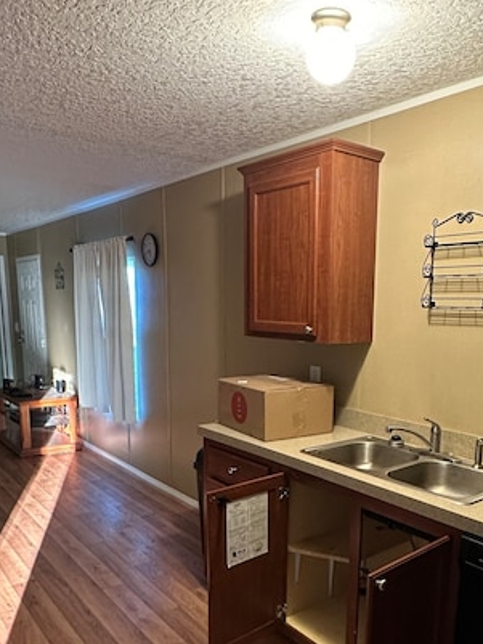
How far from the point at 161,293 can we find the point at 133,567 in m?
2.07

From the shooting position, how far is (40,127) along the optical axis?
3053 millimetres

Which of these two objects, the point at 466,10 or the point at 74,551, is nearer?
the point at 466,10

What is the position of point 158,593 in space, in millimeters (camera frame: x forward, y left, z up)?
(2686, 441, -1465)

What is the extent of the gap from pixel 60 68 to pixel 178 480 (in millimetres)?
2866

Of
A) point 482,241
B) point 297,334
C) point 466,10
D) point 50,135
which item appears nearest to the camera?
point 466,10

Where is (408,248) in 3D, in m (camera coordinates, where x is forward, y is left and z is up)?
(2.43, -0.77, 0.31)

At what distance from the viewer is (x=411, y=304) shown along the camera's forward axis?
2.41 m

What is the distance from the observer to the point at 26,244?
693cm

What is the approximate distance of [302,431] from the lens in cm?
248

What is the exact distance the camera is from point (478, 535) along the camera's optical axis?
1458mm

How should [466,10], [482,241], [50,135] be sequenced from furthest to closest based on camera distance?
[50,135] → [482,241] → [466,10]

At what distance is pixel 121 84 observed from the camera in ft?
8.09

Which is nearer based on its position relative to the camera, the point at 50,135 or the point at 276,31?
the point at 276,31

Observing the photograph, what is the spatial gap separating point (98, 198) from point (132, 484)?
2487 millimetres

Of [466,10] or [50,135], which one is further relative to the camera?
[50,135]

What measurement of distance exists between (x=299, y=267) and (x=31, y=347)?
536 cm

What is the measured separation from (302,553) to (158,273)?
8.66 ft

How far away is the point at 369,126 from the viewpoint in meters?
2.68

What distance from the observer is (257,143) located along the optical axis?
3.26 m

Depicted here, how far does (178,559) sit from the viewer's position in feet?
10.1

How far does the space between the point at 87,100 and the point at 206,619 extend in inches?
98.2

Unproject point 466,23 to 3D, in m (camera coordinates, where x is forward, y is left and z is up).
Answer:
(1.84, -0.74, 0.94)
